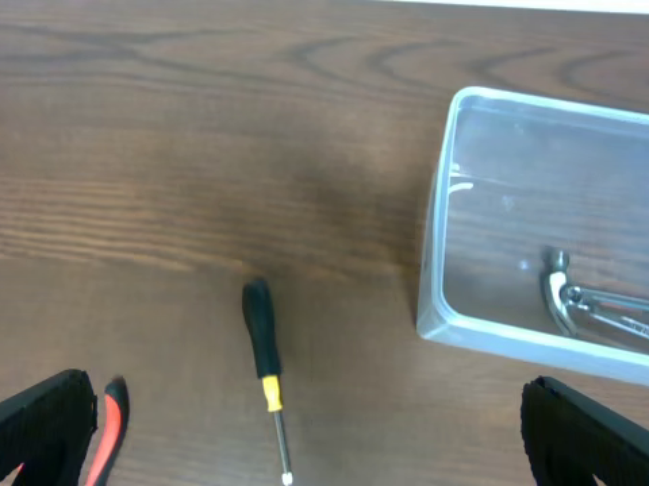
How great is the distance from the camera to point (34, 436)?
75 millimetres

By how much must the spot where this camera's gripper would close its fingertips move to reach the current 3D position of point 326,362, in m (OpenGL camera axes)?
(0.005, -0.059, -0.247)

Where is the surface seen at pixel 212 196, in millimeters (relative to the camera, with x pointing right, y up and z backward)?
(-102, 43, -399)

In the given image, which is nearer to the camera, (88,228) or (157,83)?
(88,228)

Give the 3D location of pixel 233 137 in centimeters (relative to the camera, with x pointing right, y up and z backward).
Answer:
(-9.0, 10.4, -42.7)

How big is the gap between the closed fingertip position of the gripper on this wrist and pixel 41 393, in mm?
51

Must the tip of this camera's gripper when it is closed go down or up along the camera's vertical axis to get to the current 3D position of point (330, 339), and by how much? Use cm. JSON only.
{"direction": "down", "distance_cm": 4.3}

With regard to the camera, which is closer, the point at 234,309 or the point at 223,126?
the point at 234,309

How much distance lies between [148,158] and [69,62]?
16.1 cm

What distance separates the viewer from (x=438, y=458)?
31.8cm

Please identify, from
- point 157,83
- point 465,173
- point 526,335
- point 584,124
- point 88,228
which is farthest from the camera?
point 157,83

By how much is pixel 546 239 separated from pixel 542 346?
6.08 inches

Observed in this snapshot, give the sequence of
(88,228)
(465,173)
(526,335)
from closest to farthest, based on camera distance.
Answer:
(526,335) → (88,228) → (465,173)

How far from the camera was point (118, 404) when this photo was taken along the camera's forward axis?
0.31m

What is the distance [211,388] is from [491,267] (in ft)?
0.82

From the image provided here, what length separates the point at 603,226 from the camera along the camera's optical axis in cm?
39.8

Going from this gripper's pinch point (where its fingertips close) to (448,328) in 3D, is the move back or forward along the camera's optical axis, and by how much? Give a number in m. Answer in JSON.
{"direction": "forward", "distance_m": 0.197}

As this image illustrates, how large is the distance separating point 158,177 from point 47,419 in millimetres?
355

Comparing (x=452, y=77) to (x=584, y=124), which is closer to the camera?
(x=584, y=124)

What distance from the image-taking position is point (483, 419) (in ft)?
1.08

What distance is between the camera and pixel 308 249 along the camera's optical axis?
38.1cm

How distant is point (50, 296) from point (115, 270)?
0.06 meters

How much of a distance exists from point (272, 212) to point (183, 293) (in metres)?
0.10

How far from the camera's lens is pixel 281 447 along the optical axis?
31.4 cm

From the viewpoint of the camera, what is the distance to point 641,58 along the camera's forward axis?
49.1cm

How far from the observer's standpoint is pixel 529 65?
481 millimetres

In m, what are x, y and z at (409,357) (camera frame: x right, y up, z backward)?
(0.066, -0.090, -0.346)
